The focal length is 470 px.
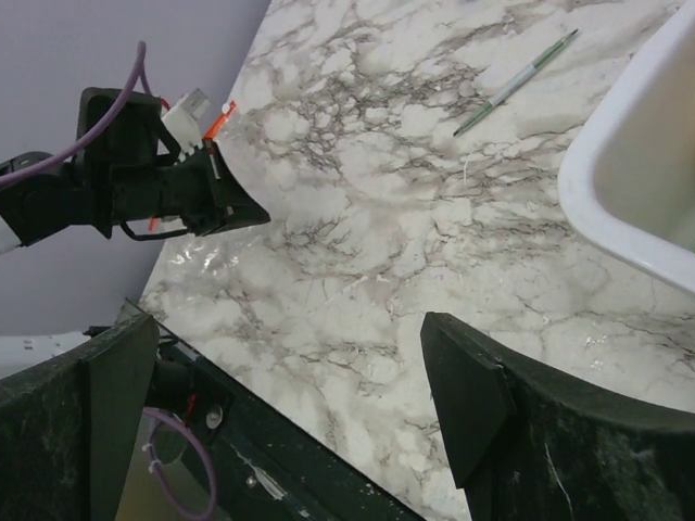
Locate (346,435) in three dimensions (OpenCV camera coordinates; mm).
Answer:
(-1, 169, 452)

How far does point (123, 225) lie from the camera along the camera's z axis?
48.2cm

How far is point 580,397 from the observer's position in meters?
0.082

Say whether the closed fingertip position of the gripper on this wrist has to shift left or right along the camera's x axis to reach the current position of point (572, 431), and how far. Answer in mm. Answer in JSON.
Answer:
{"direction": "right", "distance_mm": 51}

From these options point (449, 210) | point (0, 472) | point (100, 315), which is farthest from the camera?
point (100, 315)

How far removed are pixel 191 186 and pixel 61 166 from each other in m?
0.124

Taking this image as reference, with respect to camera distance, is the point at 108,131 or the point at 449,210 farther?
the point at 449,210

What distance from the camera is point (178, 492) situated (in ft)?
1.863

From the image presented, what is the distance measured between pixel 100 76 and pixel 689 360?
822 millimetres

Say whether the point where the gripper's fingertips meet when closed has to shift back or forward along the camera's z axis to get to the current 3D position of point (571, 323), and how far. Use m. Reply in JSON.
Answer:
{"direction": "forward", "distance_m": 0.215}

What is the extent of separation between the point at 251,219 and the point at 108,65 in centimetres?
41.5

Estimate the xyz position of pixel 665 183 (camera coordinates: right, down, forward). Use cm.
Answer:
(18.8, -4.6, 29.3)

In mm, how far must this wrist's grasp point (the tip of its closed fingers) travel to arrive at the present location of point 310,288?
402

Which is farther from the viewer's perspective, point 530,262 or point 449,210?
point 449,210

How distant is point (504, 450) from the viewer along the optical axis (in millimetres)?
93

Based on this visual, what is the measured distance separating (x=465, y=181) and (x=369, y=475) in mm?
289

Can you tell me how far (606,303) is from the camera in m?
0.354

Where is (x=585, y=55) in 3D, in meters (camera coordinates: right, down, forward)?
(0.210, -0.181, 0.430)

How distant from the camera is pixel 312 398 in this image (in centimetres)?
49.1

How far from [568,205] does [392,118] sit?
0.347 meters

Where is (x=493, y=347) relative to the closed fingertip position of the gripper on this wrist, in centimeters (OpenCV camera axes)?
(5.2, 0.1, -3.7)

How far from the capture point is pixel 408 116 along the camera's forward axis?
0.543m

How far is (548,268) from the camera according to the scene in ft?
1.272

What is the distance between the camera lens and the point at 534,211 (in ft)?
1.350

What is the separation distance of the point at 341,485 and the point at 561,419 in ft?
1.346

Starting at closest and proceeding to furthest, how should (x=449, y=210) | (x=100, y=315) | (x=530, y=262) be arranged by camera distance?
(x=530, y=262)
(x=449, y=210)
(x=100, y=315)

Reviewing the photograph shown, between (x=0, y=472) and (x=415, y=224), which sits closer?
(x=0, y=472)
